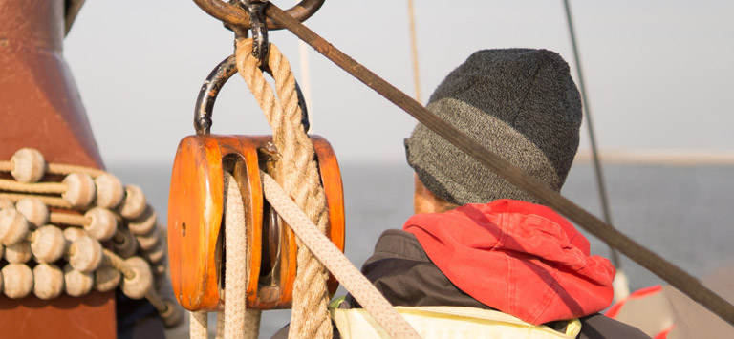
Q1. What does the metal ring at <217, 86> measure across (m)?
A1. About 0.13 m

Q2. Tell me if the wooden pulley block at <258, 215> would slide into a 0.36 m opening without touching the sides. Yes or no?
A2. Yes

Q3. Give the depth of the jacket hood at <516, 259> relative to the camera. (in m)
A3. About 1.38 m

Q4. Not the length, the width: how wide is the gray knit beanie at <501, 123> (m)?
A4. About 0.23 m

